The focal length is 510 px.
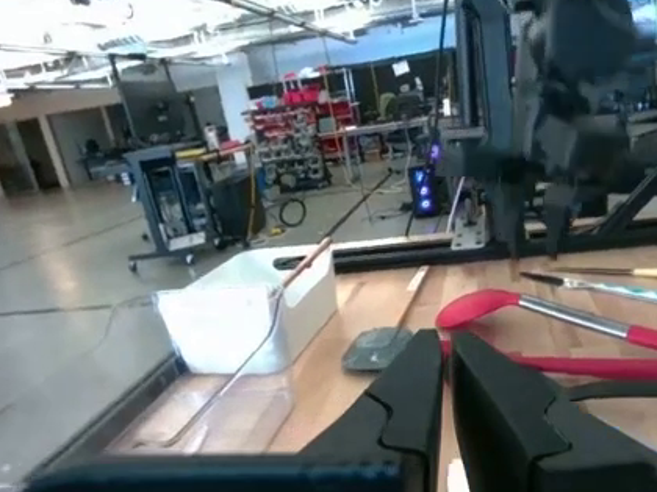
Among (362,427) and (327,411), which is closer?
(362,427)

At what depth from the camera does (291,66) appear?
4.576m

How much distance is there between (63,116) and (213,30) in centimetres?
150.6

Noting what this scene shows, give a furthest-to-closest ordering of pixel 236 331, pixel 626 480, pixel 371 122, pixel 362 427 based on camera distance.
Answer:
1. pixel 371 122
2. pixel 236 331
3. pixel 362 427
4. pixel 626 480

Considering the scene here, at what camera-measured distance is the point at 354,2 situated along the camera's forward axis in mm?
4373

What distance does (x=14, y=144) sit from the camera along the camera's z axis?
4.801 m

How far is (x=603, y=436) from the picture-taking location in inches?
2.26

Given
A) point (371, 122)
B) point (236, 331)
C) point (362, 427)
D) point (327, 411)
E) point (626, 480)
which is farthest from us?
point (371, 122)

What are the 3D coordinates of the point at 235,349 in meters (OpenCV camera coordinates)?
(-0.076, 0.086, 0.433)

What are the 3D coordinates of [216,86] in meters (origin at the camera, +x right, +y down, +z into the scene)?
(-0.921, -1.340, 4.467)

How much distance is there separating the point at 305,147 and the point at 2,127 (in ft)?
8.584

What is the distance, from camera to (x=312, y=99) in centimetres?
430.7

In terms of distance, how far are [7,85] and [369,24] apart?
304.1cm

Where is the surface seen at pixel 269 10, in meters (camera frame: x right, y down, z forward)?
(-0.467, -1.944, 4.324)

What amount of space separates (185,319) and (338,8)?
14.672 ft

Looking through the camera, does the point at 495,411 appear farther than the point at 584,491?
Yes

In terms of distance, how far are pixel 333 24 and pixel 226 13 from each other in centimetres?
89.4

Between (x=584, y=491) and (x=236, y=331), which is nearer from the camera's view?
(x=584, y=491)

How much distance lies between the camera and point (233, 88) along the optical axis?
14.592 feet

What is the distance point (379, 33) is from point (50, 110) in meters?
2.892

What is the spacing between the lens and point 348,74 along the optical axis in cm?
422.8

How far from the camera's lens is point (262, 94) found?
4.491 m

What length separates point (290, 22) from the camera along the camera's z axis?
4.380 metres
